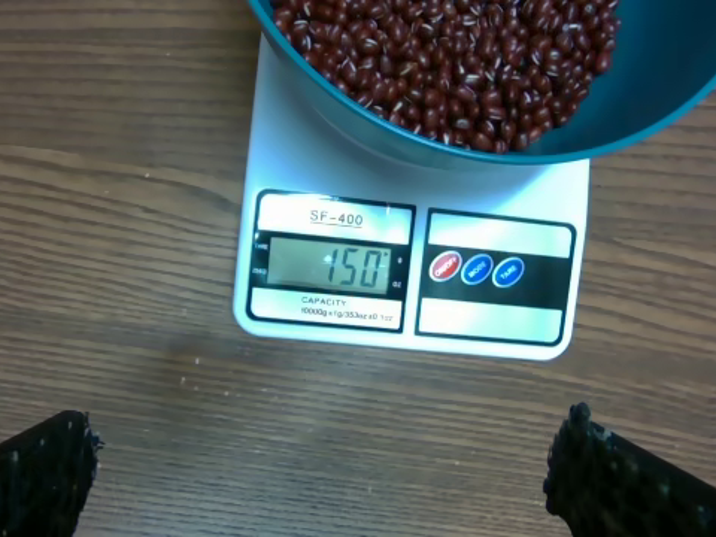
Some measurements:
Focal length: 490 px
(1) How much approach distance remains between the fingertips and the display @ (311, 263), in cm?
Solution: 11.7 centimeters
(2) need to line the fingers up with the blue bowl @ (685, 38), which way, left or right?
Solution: Right
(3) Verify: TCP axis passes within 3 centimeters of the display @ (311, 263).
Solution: Yes
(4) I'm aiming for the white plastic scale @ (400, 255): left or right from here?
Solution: Right
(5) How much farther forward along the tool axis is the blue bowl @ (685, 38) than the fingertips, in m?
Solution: 0.105 meters
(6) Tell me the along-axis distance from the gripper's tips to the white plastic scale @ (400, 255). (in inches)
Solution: 4.8 inches
